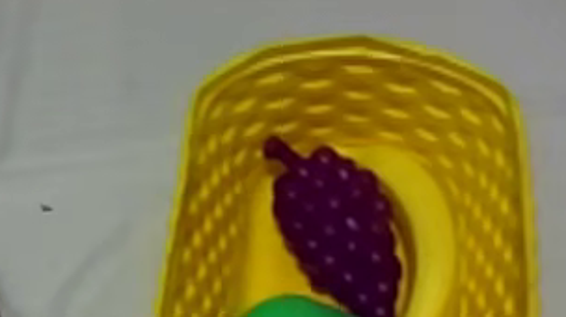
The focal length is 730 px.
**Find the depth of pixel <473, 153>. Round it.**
42 cm

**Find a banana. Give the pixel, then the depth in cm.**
<427, 237>, 42 cm

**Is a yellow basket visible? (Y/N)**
Y

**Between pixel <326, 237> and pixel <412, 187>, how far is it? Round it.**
7 cm

